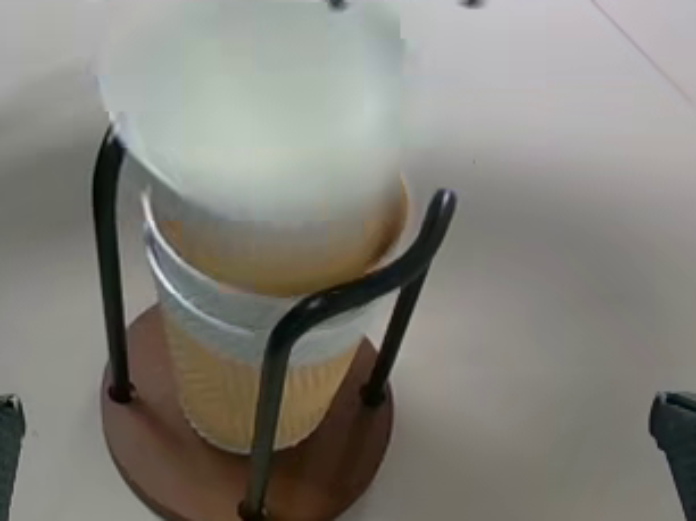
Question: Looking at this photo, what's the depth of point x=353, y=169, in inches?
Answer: Its depth is about 7.6 inches.

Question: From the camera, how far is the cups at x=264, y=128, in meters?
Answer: Depth: 0.192 meters.

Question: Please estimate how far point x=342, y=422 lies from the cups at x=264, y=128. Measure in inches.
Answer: Approximately 5.9 inches.

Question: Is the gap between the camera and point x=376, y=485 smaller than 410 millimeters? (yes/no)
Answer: yes

